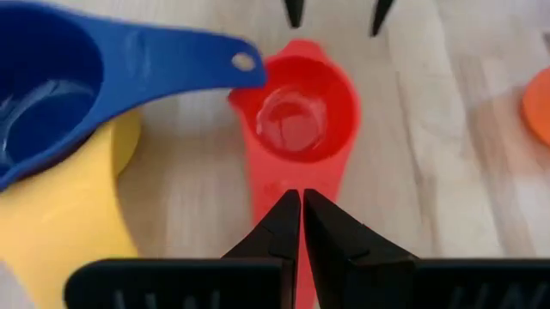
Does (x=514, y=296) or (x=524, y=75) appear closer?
(x=514, y=296)

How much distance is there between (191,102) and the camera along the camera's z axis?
0.17 m

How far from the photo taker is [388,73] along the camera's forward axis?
200mm

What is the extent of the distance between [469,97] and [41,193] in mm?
256

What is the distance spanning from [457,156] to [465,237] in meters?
0.05

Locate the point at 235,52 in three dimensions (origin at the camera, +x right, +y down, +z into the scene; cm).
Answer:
(-2.0, -5.0, 13.4)

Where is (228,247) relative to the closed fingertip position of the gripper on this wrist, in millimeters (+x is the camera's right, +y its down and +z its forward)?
(-35, 28, 34)

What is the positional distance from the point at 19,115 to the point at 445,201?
0.24 m

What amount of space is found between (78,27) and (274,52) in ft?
0.37

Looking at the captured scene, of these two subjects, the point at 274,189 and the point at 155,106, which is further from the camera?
the point at 155,106

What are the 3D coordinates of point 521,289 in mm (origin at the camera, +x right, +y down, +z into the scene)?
(32, 17, 36)

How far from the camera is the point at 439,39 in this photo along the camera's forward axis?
0.723 feet

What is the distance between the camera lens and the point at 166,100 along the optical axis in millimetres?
165

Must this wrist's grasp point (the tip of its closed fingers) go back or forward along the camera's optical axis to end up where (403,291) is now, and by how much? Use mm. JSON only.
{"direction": "back", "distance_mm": 71}

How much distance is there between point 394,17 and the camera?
0.723 feet

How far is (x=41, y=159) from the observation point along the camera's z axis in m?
0.09

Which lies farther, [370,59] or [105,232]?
[370,59]

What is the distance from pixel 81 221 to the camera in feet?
0.32

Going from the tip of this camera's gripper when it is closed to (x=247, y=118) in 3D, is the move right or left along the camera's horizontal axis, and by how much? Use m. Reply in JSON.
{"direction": "left", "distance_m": 0.024}

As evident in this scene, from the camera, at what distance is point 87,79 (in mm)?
135

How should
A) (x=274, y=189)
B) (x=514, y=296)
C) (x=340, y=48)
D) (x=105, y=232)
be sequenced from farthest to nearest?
(x=340, y=48)
(x=274, y=189)
(x=105, y=232)
(x=514, y=296)

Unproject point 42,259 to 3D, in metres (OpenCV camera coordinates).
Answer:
(-0.079, 0.035, 0.093)

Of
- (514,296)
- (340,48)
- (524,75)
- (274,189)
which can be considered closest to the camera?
(514,296)

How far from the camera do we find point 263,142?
0.14 m

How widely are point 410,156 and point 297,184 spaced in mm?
89

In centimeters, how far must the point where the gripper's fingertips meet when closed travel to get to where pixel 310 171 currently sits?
2.9

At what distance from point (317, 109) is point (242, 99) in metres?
0.04
